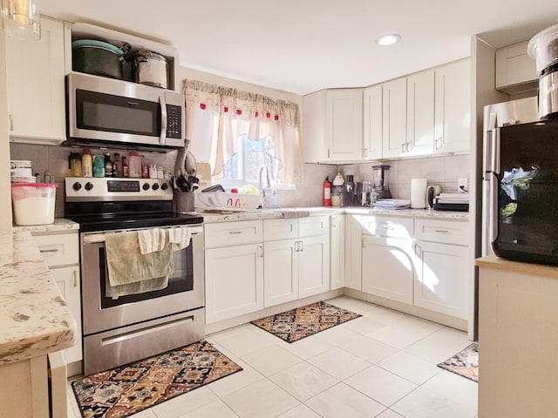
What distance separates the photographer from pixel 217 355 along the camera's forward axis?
2.33m

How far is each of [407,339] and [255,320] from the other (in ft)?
3.92

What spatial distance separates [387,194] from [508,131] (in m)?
2.40

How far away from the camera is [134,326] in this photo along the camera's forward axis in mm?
2242

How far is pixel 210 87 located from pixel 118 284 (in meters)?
1.95

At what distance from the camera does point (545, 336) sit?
117cm

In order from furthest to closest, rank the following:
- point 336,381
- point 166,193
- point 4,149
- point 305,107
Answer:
point 305,107 → point 166,193 → point 336,381 → point 4,149

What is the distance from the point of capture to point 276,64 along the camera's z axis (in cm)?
304

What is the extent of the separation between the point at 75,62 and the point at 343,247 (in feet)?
8.79

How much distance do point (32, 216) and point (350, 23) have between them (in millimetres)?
2273

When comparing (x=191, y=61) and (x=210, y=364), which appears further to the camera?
(x=191, y=61)

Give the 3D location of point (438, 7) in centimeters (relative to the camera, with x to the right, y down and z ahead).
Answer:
(95, -120, 210)

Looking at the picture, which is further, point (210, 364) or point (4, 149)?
point (210, 364)

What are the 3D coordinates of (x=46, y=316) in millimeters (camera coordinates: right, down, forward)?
(-342, 158, 518)

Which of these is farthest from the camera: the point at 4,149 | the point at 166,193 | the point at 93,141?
the point at 166,193

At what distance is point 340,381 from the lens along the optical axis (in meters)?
2.01

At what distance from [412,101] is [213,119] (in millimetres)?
1843

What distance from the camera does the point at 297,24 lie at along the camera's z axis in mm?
2312

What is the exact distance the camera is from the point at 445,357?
2289 millimetres

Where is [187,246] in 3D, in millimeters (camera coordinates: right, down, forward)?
(-635, 262, 2430)

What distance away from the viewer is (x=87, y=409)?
176 cm

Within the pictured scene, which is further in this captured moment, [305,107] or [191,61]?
[305,107]

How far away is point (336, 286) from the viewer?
346 cm
